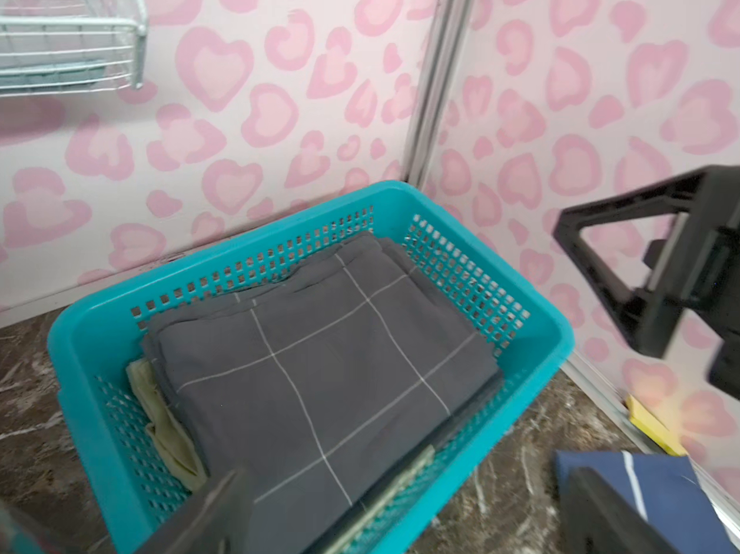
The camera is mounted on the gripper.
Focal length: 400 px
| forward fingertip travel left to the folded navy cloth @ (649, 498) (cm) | 17.5 |
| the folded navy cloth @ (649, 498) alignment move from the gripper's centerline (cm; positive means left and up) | -22.7, -26.6 |
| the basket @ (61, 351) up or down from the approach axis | down |
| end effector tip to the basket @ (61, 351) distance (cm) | 27.4 |
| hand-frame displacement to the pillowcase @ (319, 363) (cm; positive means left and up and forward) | +6.7, -11.1, +17.3 |
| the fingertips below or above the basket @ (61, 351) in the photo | below |
